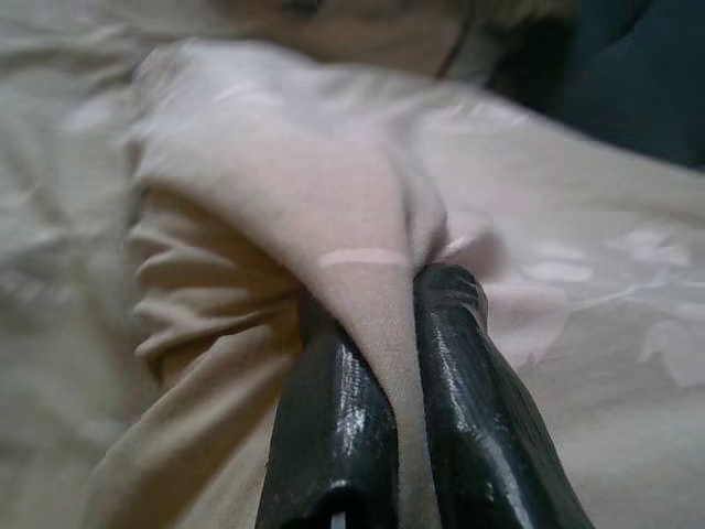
Can you tell if the spot at x=114, y=50 is closer to the camera than the spot at x=353, y=239? Answer yes or no. No.
whats closer to the camera the spot at x=335, y=216 or the spot at x=416, y=380 The spot at x=416, y=380 is nearer the lens.
the camera and the spot at x=355, y=300 less than 5.3cm apart? Answer yes or no. No.
Less than 120cm from the camera: is that where the spot at x=476, y=84 is? Answer yes or no. Yes.
